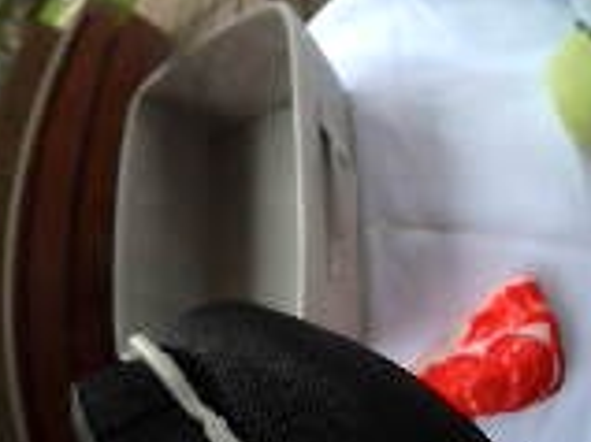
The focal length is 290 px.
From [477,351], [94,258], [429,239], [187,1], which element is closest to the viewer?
[477,351]

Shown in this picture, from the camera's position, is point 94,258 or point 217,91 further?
point 94,258

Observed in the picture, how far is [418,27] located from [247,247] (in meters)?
0.371

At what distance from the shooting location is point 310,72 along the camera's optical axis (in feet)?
0.780

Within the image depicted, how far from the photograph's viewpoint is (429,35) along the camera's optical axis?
318 millimetres

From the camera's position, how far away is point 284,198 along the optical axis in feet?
1.232

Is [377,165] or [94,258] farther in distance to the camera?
[94,258]

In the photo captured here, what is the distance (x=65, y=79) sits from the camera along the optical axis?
0.804m

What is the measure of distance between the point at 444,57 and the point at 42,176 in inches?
42.86

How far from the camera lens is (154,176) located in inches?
13.74

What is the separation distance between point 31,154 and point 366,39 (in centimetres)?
101.7

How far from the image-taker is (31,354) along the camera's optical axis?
58.5 centimetres

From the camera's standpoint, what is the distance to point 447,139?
293 mm

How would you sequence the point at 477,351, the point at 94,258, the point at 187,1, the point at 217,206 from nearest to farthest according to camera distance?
1. the point at 477,351
2. the point at 217,206
3. the point at 94,258
4. the point at 187,1

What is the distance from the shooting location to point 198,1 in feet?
4.291

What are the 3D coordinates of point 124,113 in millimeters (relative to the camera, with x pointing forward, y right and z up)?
(1004, -672, 461)

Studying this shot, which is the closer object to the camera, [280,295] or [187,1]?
[280,295]

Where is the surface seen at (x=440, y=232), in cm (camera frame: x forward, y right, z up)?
(28.5, 14.8, -0.9)

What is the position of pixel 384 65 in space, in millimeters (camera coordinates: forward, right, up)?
(340, 118, 195)

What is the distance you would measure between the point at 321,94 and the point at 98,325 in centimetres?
99.4

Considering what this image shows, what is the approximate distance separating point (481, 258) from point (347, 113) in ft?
0.699

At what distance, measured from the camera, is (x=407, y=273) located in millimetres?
294

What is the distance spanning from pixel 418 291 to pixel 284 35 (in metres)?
0.300
